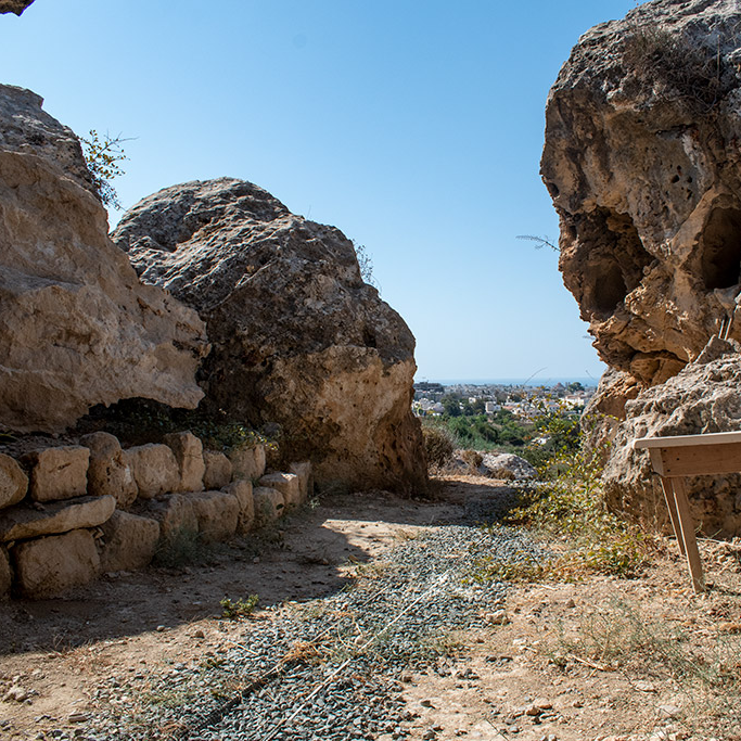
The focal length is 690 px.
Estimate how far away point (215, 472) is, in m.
6.25
